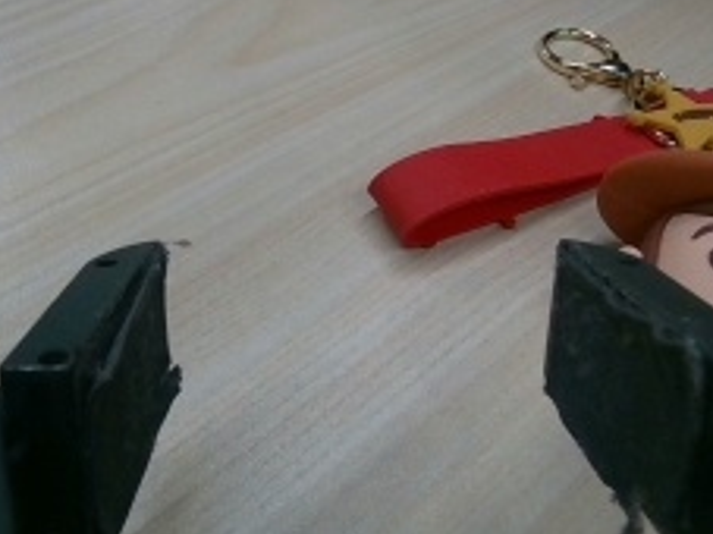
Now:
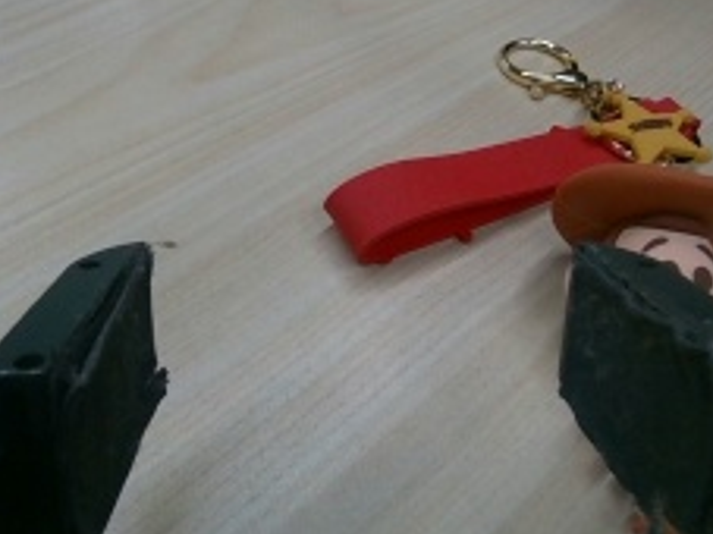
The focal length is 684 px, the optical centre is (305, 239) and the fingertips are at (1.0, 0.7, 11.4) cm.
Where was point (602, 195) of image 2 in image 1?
[649, 182]
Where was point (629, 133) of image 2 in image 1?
[674, 123]
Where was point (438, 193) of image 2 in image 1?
[481, 178]
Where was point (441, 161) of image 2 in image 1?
[484, 147]
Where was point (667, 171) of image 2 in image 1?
out of view
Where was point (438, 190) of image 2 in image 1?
[481, 175]
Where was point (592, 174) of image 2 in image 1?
[637, 162]
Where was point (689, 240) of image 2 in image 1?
out of view
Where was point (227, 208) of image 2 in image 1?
[271, 190]
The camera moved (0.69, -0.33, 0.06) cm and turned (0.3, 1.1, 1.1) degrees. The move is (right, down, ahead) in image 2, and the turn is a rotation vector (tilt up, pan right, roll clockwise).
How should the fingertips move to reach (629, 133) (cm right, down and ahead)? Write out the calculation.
In image 1: (674, 123)
Lens distortion: small
Without the rotation = (674, 123) rotated by (-0.3, -1.1, -1.1) degrees = (655, 121)
Shift in x = 655 − 629 = 26 px
Pixels from centre = 655 − 305 = 350 px
Depth = (focal length × move right − pixels from centre × move ahead) / shift = (684 × 0.69 − 350 × 0.06) / 26 = (471.96 − 21) / 26 = 450.96 / 26 = 17.3 cm
Right of the camera = (x − centre x) × depth / focal length = (629 − 305) × 17.3 / 684 = 8.2 cm
Down from the camera = (y − centre y) × depth / focal length = (133 − 239) × 17.3 / 684 = -2.7 cm
From the fingertips = (right, down, depth) − fingertips = (8.2, -2.7, 17.3) − (1.0, 0.7, 11.4) = (7.2, -3.4, 5.9) cm
If I closed now, would that point be between the fingertips? no
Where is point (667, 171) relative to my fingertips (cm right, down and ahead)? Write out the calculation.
In image 1: out of view, so can't triangulate
Depth by eye ≈ 12.7 cm
Right of the camera = (x − centre x) × depth / focal length = (667 − 305) × 12.7 / 684 = 6.7 cm
Down from the camera = (y − centre y) × depth / focal length = (171 − 239) × 12.7 / 684 = -1.3 cm
From the fingertips = (right, down, depth) − fingertips = (6.7, -1.3, 12.7) − (1.0, 0.7, 11.4) = (5.7, -2.0, 1.3) cm
If I closed now, would that point be between the fingertips? no
